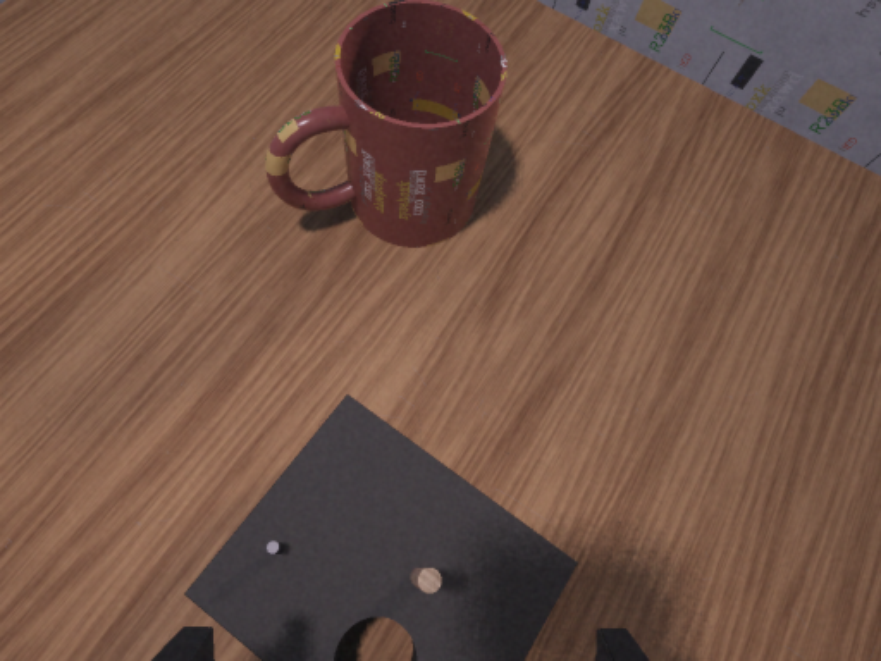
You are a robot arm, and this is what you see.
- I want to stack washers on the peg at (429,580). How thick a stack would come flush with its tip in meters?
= 0.058
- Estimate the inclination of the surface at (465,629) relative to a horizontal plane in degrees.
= 0
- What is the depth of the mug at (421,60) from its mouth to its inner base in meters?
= 0.089
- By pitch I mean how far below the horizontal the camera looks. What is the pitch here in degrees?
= 67
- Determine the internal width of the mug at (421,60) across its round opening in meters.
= 0.067
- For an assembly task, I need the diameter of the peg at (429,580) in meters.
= 0.006
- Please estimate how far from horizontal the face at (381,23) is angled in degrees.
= 90
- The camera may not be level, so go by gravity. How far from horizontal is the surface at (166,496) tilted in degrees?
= 0
